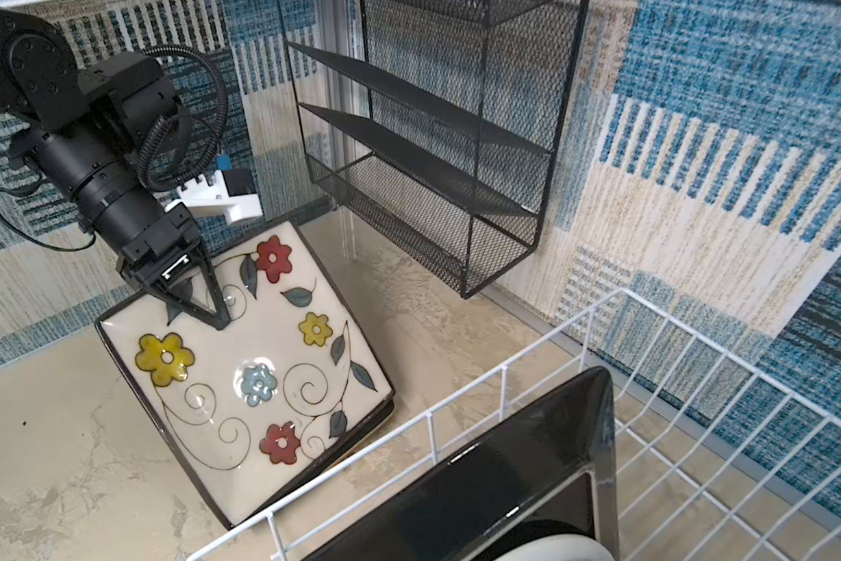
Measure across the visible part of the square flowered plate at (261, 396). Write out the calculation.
Actual size ~ 21.6 cm
Edges: (157, 427), (348, 309)
Apparent size = sqrt((348 - 157)**2 + (427 - 309)**2) = 225 px
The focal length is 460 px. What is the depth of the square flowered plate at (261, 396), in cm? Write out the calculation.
Depth = focal length * actual size / apparent size = 460 * 21.6 / 225 = 44.2 cm
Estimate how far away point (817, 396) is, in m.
0.41
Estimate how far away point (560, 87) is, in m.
0.44
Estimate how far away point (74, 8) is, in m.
0.51
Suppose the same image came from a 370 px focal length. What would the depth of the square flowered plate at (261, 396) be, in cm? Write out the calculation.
Depth = focal length * actual size / apparent size = 370 * 21.6 / 225 = 35.5 cm
